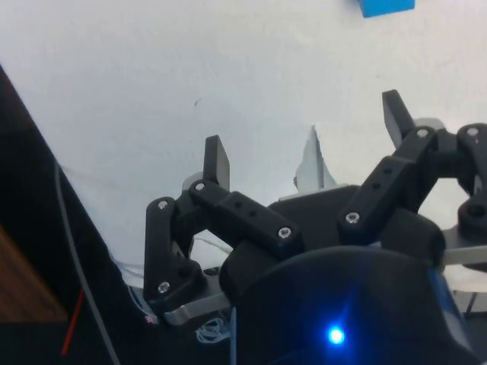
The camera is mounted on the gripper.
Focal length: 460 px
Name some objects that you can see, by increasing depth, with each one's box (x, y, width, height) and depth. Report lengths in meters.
coiled white cable: [196, 318, 35, 26], 0.987 m
brown wooden board: [0, 226, 67, 96], 1.031 m

